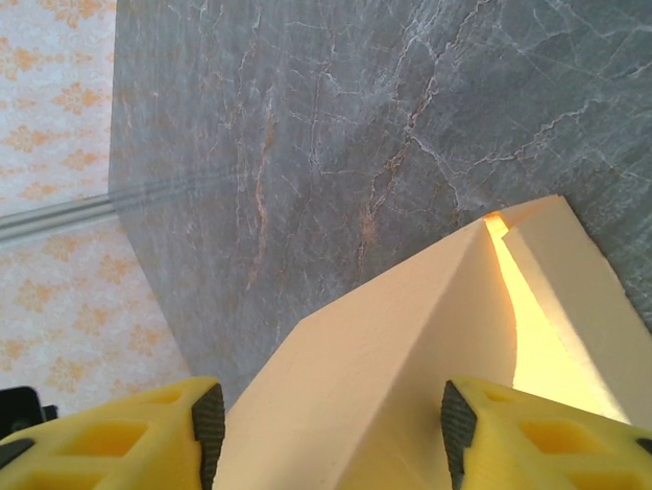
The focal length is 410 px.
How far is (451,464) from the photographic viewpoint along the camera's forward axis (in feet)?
0.286

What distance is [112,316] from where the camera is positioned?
2.321ft

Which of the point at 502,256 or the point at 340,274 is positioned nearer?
the point at 502,256

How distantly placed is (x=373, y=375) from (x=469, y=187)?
102 mm

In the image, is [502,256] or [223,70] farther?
[223,70]

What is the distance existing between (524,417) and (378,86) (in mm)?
159

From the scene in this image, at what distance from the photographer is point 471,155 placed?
0.165m

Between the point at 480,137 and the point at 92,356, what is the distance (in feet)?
2.345

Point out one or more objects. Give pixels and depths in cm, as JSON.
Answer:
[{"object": "folded corner panel", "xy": [409, 339], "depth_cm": 10.1}]

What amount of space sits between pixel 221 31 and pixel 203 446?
274 mm

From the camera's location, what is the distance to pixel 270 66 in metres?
0.247

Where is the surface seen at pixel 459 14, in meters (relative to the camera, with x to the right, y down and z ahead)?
(0.050, -0.086, 0.150)

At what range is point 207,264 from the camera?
1.448 feet

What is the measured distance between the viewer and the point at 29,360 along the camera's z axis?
631 mm

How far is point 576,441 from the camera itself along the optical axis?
0.067m

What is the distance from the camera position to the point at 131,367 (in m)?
0.689

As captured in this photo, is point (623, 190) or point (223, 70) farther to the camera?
point (223, 70)

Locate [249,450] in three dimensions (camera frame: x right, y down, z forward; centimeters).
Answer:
(-2.4, 6.5, 12.9)
